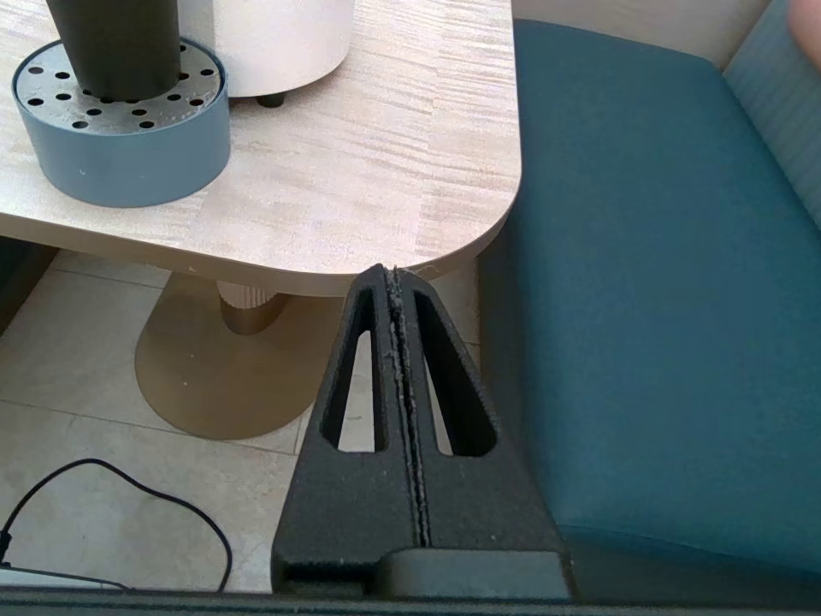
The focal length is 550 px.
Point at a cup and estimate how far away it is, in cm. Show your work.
Location: (114, 43)
Endpoints: (66, 51), (179, 51)
Size in pixels = 179 - 66 = 113 px
True size ≈ 6.0 cm
Distance from the camera = focal length · true size / size in pixels = 550 · 6.0 / 113 = 29.2 cm
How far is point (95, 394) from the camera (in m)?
1.04
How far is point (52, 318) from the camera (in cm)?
113.2
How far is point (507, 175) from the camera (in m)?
0.38
